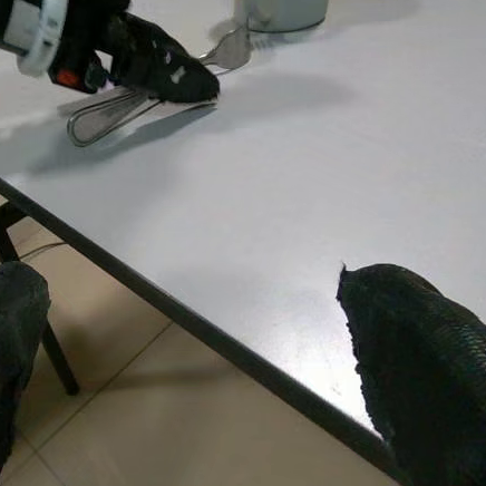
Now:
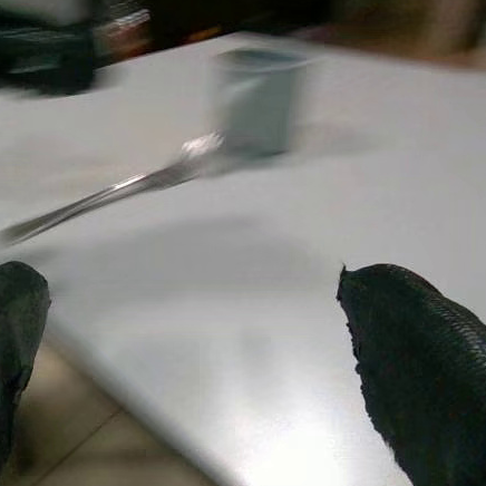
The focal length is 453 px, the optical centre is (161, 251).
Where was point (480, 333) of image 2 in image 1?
on the gripper
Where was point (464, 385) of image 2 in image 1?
on the gripper
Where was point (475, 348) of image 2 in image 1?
on the gripper
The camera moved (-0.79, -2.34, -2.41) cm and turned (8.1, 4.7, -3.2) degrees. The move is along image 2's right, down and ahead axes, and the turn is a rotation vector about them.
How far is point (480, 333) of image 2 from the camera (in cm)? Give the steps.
Match in image 1: it moves with the camera, so can't triangulate
Estimated depth ≈ 6.8 cm
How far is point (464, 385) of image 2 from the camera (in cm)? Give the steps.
Match in image 1: it moves with the camera, so can't triangulate
Estimated depth ≈ 6.3 cm
